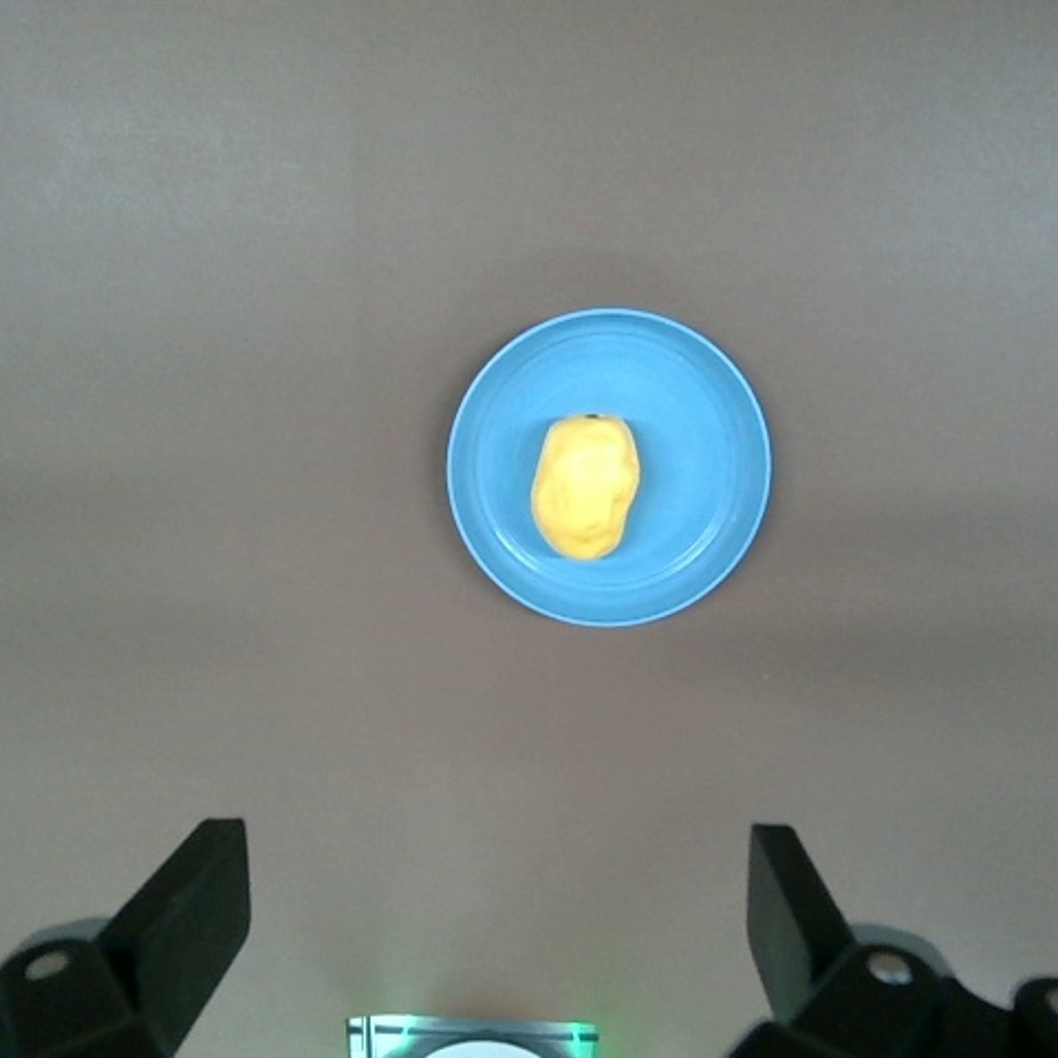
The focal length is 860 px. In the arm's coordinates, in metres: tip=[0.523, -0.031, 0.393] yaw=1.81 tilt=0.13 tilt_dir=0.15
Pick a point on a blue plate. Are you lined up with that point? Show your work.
Blue plate: pixel (633, 364)
Spot straight below the gripper: (545, 489)
Error right in the picture ≈ 0.055 m
Error up in the picture ≈ 0.072 m
Picture right, in the arm's axes = (cos(yaw), sin(yaw)) = (cos(1.81), sin(1.81)) = (-0.237, 0.972)
Picture up, in the arm's axes = (-sin(yaw), cos(yaw)) = (-0.972, -0.237)
Move = error right * picture right + error up * picture up = 0.055 * (-0.237, 0.972) + 0.072 * (-0.972, -0.237) = (-0.083, 0.036) m
Target = tip + move = (0.523, -0.031) + (-0.083, 0.036) = (0.440, 0.005) m
Length of the move = sqrt((-0.083)^2 + 0.036^2) = 0.090 m
Lined up (within 0.02 m)? 0.090 >= 0.02, so no
